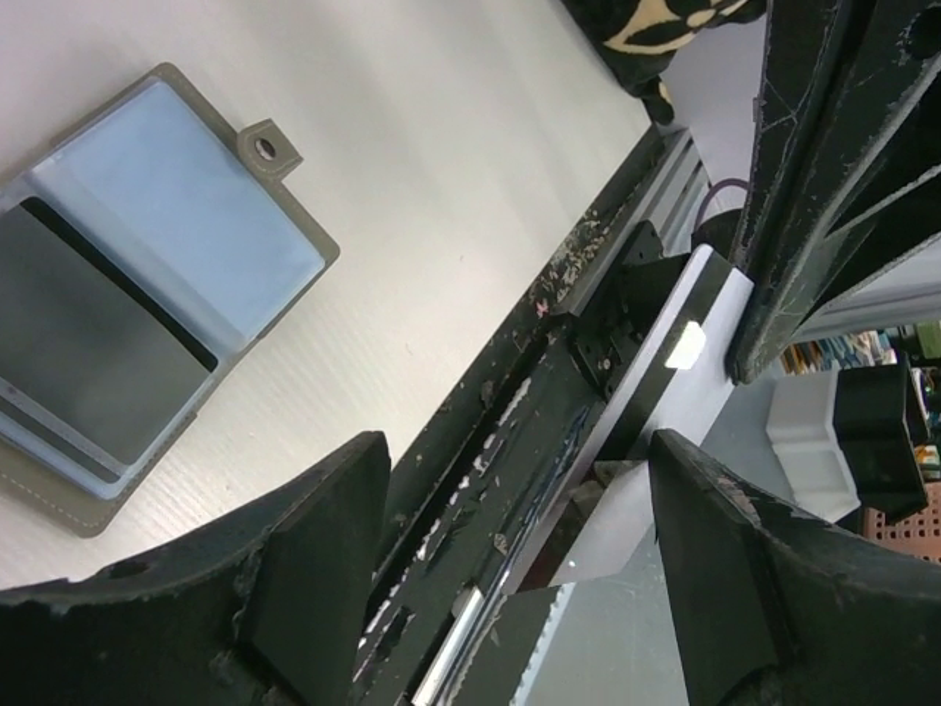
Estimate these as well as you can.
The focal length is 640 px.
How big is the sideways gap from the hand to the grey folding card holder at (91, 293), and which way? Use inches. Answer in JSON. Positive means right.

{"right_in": -6.0}

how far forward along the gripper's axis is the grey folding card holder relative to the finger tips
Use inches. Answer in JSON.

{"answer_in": 3.2}

